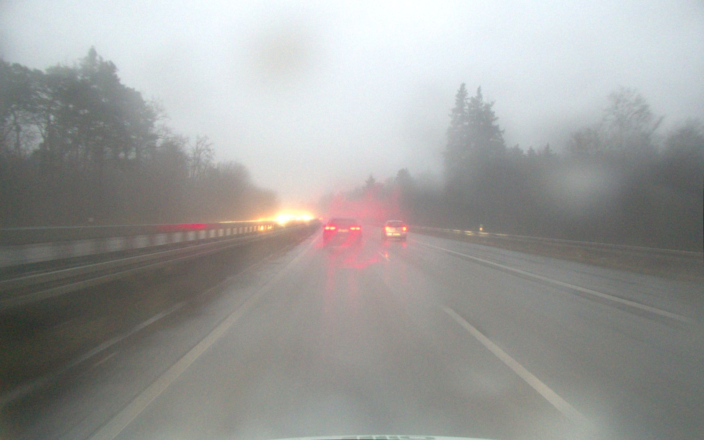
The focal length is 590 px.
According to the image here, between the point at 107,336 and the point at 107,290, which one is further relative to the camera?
the point at 107,290

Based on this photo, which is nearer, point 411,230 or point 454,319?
point 454,319

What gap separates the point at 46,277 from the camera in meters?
7.15

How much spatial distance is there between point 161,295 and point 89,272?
143cm

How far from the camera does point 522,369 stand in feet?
20.4

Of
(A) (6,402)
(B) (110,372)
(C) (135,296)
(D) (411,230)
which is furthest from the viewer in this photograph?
(D) (411,230)

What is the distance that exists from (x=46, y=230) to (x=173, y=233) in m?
6.35

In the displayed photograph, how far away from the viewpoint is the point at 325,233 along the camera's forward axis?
88.6ft

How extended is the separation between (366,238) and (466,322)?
18.4 meters

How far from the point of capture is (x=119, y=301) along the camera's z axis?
9033 mm

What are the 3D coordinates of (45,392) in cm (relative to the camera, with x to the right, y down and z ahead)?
(-267, 143, 505)

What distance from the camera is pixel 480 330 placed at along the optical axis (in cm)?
811

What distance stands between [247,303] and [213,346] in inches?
143

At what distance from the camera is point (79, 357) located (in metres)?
5.85

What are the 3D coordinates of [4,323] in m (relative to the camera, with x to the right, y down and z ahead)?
(-4.27, 1.23, 7.15)

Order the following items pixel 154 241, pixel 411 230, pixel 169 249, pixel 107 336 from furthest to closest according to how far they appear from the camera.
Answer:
pixel 411 230
pixel 169 249
pixel 154 241
pixel 107 336

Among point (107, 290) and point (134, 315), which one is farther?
point (107, 290)

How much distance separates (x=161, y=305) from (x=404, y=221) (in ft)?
108

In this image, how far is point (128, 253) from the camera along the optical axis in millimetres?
11118

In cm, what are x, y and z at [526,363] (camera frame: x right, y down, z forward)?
(181, 150, 636)

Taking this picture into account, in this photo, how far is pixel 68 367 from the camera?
218 inches

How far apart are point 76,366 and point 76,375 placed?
0.09 m

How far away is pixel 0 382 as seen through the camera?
15.1ft
